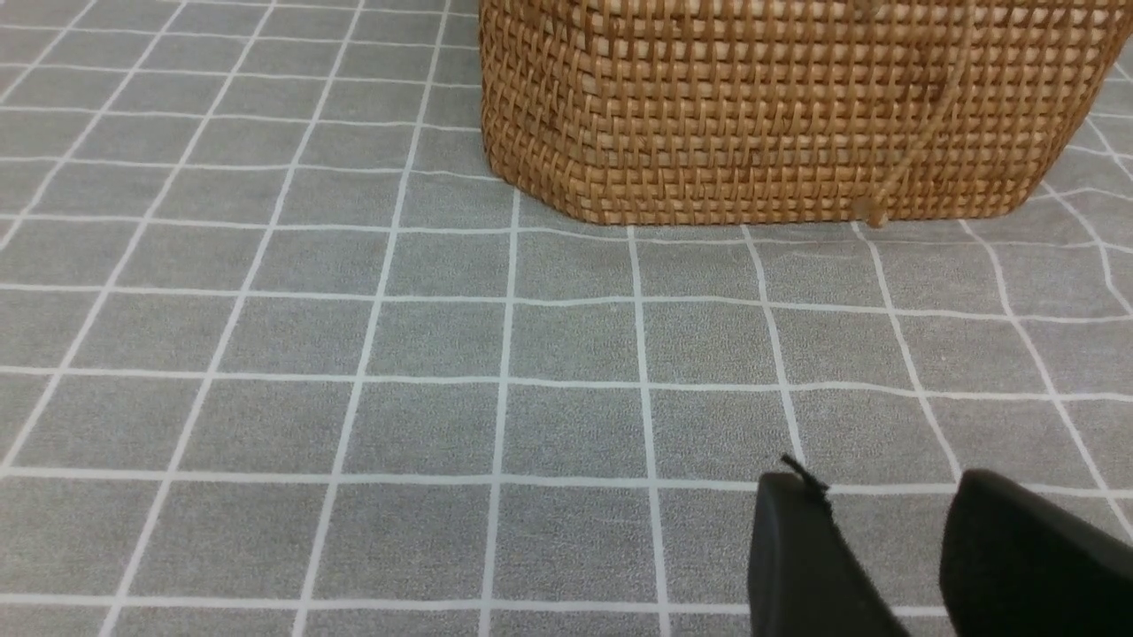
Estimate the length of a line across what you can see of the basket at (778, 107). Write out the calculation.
Actual size ~ 23.1 cm
Opposite edges: (481, 113), (1086, 113)
Size in pixels = 1086 - 481 = 605 px
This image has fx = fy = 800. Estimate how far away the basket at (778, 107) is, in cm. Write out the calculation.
Depth = focal length * actual size / size in pixels = 800 * 23.1 / 605 = 30.5 cm
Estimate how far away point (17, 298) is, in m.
0.267
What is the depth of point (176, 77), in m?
0.378
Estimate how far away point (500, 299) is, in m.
0.282
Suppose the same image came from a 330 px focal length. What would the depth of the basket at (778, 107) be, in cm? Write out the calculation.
Depth = focal length * actual size / size in pixels = 330 * 23.1 / 605 = 12.6 cm
